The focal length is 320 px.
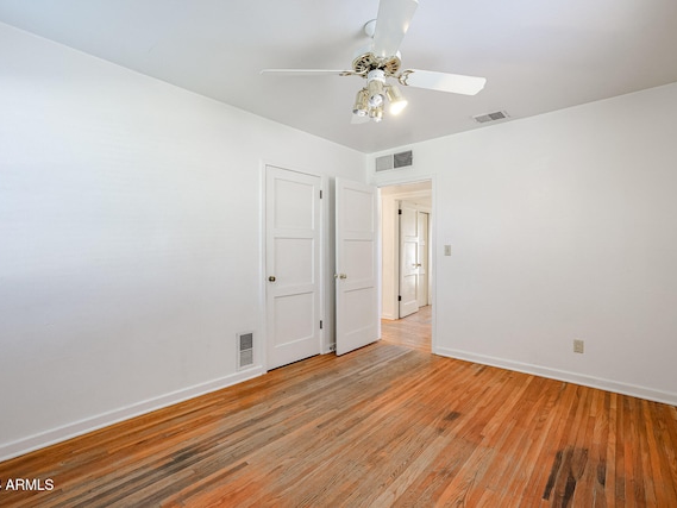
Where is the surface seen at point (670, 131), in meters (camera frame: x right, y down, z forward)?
(2.59, -0.95, 2.44)

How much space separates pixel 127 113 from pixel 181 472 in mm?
2364

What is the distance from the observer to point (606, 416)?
2.29 metres

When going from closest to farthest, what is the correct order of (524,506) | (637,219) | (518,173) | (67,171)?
1. (524,506)
2. (67,171)
3. (637,219)
4. (518,173)

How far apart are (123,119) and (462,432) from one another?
319 centimetres

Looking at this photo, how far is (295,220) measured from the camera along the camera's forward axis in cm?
348

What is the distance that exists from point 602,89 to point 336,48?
218 centimetres

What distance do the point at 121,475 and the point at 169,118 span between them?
2395 millimetres

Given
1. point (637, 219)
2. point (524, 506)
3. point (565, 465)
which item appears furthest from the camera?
point (637, 219)

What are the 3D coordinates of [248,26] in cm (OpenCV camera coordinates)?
(-52, -131, 188)

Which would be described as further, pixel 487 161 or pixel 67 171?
pixel 487 161

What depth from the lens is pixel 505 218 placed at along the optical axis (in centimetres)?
326

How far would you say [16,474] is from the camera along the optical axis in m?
1.82

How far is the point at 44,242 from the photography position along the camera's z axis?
81.0 inches

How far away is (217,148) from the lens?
2866mm

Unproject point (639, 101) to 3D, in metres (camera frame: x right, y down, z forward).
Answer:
(2.45, -1.24, 2.55)

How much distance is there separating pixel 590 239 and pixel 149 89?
3.81 meters

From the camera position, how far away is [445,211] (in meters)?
3.65

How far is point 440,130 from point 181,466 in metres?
3.60

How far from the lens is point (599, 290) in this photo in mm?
2759

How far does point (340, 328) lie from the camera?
3749 millimetres

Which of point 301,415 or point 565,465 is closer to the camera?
point 565,465

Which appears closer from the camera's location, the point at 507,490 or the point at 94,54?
the point at 507,490
